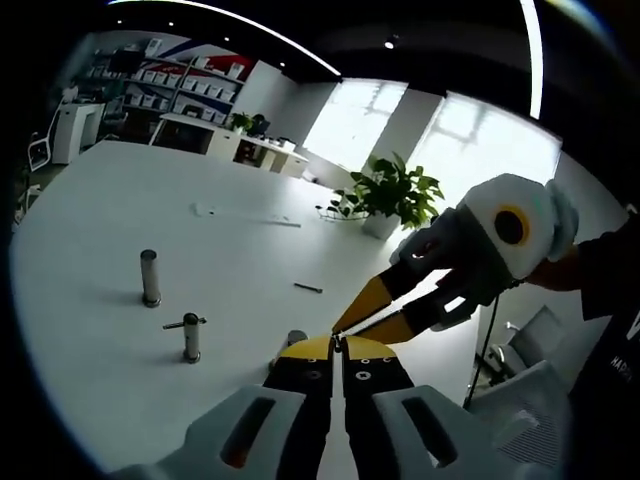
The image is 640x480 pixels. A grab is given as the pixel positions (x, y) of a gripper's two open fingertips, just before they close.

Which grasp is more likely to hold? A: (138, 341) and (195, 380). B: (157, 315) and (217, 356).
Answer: B

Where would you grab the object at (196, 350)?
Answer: [[157, 312], [217, 359]]

